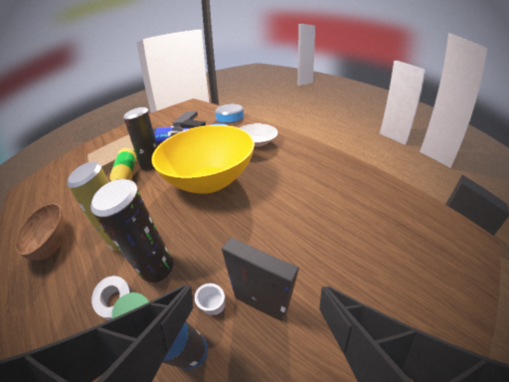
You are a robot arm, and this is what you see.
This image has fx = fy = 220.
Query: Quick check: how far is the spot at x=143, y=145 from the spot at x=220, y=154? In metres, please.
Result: 0.161 m
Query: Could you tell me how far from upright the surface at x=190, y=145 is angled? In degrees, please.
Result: 31°
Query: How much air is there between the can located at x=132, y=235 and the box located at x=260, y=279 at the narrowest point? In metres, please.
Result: 0.091 m
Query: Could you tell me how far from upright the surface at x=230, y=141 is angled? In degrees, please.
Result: 30°
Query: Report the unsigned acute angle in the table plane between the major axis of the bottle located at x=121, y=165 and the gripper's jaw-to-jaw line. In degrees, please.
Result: 69°
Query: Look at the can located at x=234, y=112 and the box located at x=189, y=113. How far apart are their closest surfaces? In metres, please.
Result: 0.080 m
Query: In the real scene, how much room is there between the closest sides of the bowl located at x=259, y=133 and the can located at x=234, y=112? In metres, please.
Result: 0.093 m
